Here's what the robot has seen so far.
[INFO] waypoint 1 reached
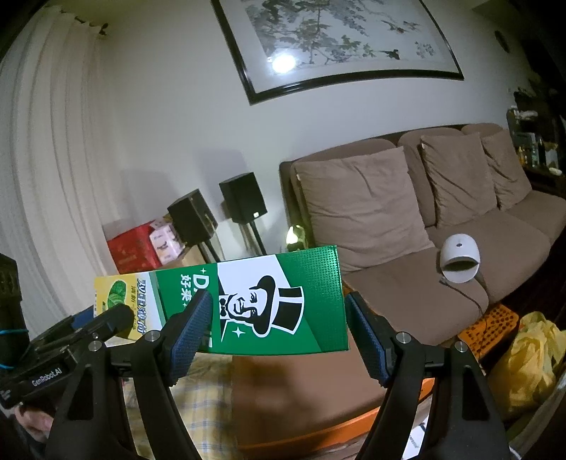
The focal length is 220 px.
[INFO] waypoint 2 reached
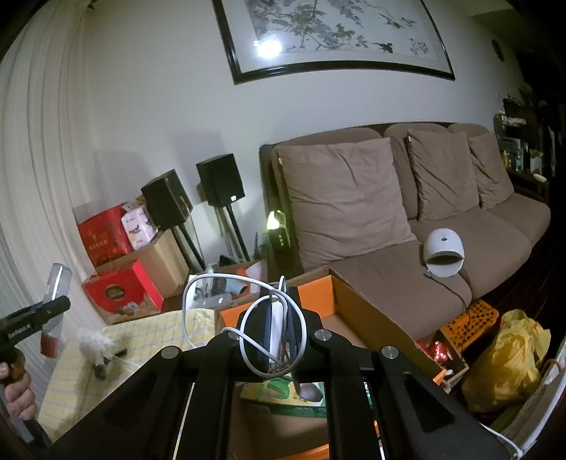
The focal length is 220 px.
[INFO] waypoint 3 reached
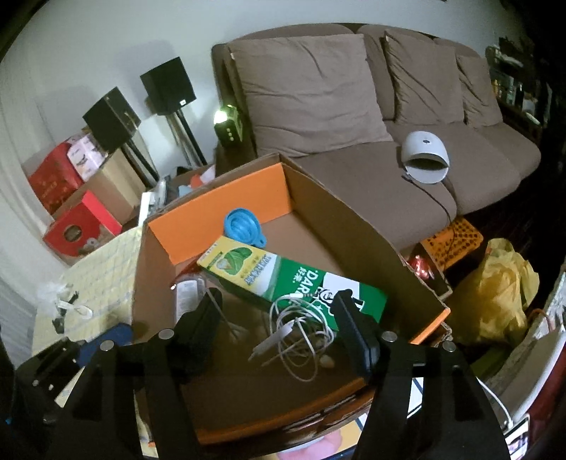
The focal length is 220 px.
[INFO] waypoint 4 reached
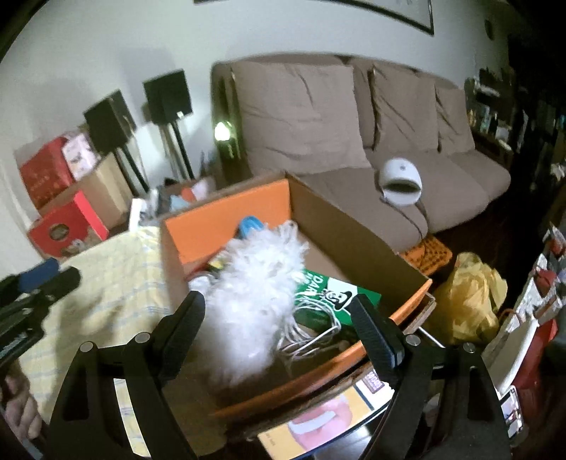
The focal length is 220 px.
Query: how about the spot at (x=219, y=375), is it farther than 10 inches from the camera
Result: No
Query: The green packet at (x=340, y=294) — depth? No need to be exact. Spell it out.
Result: Nine inches
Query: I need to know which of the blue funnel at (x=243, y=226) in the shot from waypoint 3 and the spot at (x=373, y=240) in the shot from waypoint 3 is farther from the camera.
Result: The blue funnel at (x=243, y=226) in the shot from waypoint 3
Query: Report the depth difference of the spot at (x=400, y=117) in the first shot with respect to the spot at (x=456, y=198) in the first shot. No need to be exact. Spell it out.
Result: Eight inches
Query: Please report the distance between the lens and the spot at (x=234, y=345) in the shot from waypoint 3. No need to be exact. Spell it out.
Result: Nine inches
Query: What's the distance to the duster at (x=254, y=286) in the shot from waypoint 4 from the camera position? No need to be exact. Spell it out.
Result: Eight inches
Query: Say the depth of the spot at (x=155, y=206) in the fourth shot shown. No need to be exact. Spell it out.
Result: Twenty-seven inches
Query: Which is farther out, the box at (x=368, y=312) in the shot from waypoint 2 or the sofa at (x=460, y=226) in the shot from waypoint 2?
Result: The sofa
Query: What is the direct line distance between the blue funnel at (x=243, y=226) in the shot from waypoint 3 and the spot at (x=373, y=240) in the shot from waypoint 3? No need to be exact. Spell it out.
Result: Eight inches
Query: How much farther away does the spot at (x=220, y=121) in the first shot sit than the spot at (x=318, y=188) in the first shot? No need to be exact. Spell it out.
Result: Six inches
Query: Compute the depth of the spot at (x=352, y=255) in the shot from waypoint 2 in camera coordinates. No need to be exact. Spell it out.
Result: Thirty-three inches
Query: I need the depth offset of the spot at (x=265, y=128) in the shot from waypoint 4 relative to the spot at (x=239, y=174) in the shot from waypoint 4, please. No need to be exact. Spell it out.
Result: Seven inches
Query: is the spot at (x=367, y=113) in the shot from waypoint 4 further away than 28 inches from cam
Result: Yes
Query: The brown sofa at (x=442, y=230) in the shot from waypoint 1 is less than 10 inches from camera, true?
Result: No
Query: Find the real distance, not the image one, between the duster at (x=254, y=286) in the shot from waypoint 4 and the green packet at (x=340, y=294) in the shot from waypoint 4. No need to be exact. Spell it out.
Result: Four inches
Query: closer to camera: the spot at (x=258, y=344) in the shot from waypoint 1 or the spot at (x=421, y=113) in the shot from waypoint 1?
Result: The spot at (x=258, y=344) in the shot from waypoint 1
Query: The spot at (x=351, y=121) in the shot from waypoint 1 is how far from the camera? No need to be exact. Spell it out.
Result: Forty-two inches
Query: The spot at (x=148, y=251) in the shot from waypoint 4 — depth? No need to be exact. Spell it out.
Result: Fourteen inches
